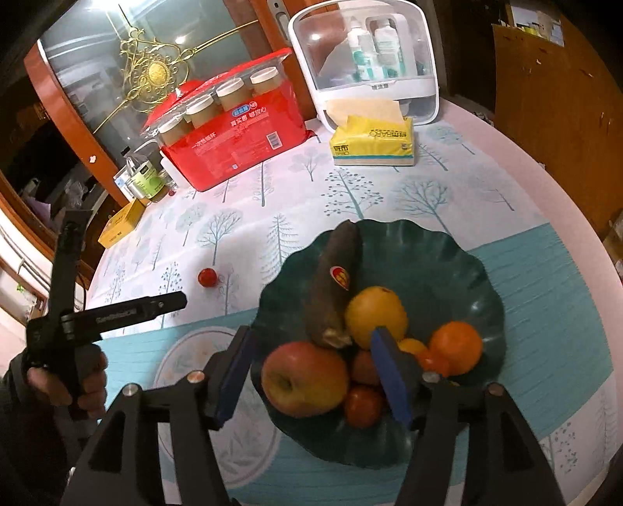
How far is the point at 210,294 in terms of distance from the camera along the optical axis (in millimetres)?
310

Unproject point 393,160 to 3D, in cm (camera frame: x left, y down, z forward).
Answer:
(-12.8, -16.9, 33.2)

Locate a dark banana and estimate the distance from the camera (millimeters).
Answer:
[335,284], 211 millimeters

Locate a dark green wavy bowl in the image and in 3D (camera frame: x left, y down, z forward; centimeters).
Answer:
[456, 251], at (-14.6, -1.7, 20.9)

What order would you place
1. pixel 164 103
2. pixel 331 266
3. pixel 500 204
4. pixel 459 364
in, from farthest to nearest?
1. pixel 164 103
2. pixel 500 204
3. pixel 331 266
4. pixel 459 364

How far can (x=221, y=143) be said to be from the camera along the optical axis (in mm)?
400

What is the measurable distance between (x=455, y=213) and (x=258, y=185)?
1.114ft

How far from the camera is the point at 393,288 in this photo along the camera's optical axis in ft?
0.754

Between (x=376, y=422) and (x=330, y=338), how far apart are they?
8.9 centimetres

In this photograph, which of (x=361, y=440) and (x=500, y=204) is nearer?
(x=361, y=440)

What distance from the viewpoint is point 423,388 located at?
0.071 metres

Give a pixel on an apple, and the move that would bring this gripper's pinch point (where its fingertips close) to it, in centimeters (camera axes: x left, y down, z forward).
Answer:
[304,380], offset (0.7, 4.1, 2.4)

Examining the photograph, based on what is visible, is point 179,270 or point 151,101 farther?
point 151,101

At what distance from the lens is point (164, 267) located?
38.3 cm

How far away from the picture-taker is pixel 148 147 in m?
0.463

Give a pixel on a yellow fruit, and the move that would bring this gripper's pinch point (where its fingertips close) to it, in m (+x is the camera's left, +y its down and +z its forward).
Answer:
(376,315), offset (-0.047, -0.001, 0.042)

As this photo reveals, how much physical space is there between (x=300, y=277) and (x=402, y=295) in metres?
0.109

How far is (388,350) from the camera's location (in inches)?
3.75

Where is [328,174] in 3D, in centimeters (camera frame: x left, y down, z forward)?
(-2.7, -15.5, 37.5)

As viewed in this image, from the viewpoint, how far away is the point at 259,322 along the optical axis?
0.769 feet

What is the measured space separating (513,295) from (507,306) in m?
0.016
